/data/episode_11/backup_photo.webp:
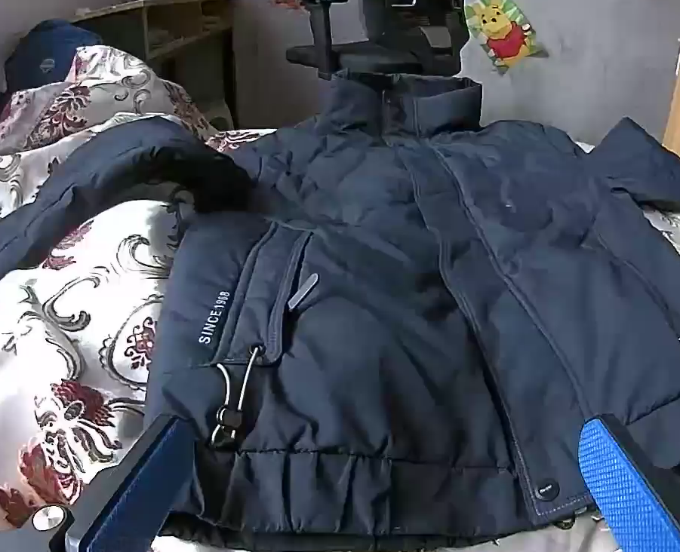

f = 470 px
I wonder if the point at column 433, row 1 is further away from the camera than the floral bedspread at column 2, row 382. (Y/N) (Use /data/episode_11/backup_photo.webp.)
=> Y
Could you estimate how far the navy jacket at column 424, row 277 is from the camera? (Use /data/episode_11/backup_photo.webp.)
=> 35.7 centimetres
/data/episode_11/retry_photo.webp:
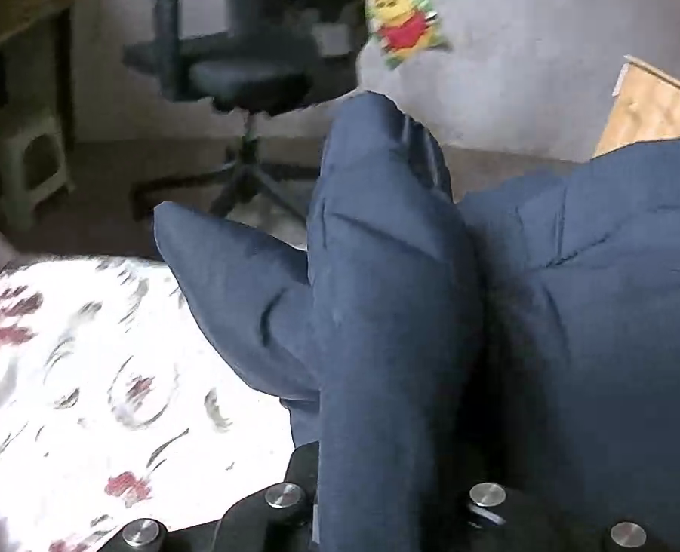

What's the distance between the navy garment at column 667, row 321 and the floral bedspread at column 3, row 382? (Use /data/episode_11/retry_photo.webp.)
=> 43.8 centimetres
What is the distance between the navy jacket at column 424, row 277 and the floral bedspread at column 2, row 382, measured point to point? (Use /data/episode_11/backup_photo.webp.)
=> 31.7 centimetres
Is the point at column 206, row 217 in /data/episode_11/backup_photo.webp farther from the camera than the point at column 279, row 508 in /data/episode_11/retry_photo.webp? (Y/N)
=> Y
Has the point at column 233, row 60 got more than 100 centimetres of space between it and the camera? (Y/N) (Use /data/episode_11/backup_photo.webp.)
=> Y
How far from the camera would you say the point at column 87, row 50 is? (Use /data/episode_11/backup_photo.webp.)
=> 77.5 centimetres
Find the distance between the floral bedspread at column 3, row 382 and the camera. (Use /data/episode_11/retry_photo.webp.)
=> 30.7 centimetres
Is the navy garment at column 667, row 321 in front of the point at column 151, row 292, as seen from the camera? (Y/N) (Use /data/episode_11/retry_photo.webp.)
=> Y
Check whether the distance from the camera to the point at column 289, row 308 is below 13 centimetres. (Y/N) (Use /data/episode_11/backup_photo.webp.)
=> N
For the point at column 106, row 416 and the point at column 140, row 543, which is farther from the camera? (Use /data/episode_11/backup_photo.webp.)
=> The point at column 106, row 416
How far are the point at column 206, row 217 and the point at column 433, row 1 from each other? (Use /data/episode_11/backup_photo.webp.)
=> 112.7 centimetres
